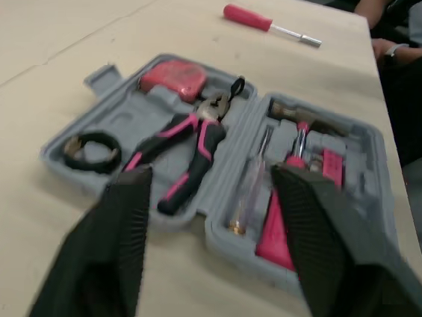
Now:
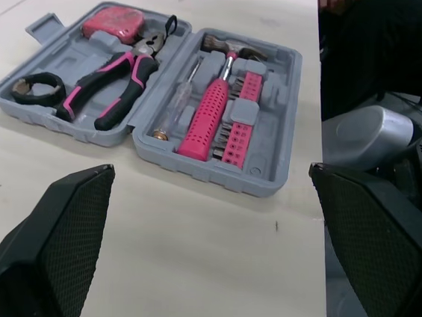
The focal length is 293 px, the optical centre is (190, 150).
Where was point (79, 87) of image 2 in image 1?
[139, 153]
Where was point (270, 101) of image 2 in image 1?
[356, 188]
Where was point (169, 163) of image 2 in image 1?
[249, 268]
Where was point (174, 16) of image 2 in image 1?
[242, 78]
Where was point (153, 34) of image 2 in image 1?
[217, 94]
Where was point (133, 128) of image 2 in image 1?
[205, 215]
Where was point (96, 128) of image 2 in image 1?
[161, 210]
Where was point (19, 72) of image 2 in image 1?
[73, 128]
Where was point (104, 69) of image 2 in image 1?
[165, 133]
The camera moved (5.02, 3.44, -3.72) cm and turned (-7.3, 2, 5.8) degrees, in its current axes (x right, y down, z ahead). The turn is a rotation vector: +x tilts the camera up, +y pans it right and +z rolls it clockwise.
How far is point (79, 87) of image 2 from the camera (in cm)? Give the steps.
Match in image 1: (139, 153)
Lens distortion: small
Without the rotation = (139, 153) rotated by (7.3, -2, -5.8) degrees = (127, 121)
Parallax in x = 127 - 79 = 48 px
Pixels from centre = 127 - 190 = -63 px
Depth = (focal length × move right - pixels from centre × move ahead) / parallax = (293 × 5.02 - (-63) × (-3.72)) / 48 = (1470.86 - 234.36) / 48 = 1236.5 / 48 = 25.8 cm
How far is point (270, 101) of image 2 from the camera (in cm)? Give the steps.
Match in image 1: (356, 188)
Lens distortion: small
Without the rotation = (356, 188) rotated by (7.3, -2, -5.8) degrees = (343, 134)
Parallax in x = 343 - 270 = 73 px
Pixels from centre = 343 - 190 = 153 px
Depth = (focal length × move right - pixels from centre × move ahead) / parallax = (293 × 5.02 - 153 × (-3.72)) / 73 = (1470.86 - (-569.16)) / 73 = 2040.02 / 73 = 27.9 cm
